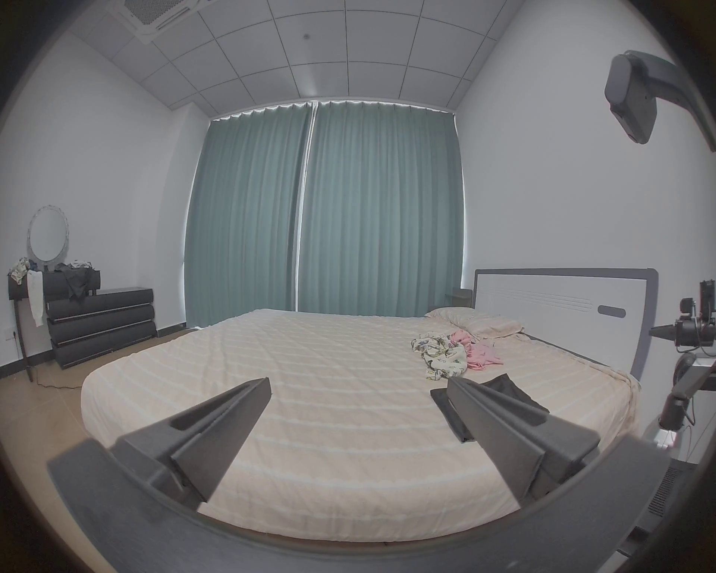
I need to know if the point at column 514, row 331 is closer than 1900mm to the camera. Yes.
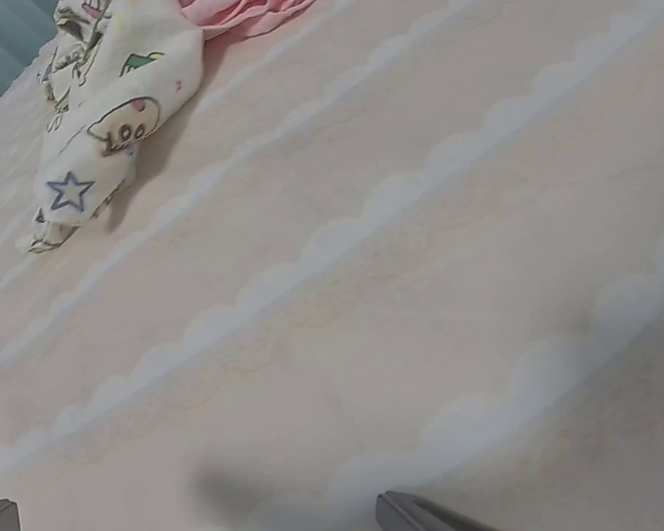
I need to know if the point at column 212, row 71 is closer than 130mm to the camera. No.
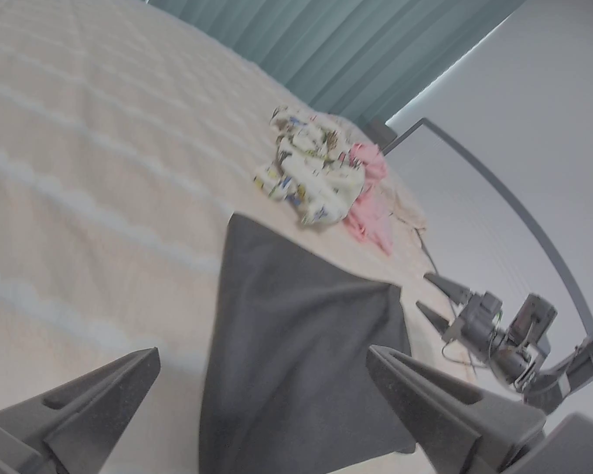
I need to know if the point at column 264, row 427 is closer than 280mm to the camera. Yes.
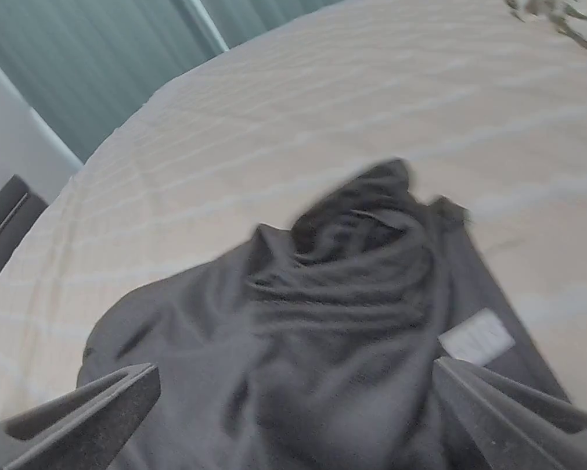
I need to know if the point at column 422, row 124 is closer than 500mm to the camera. Yes.
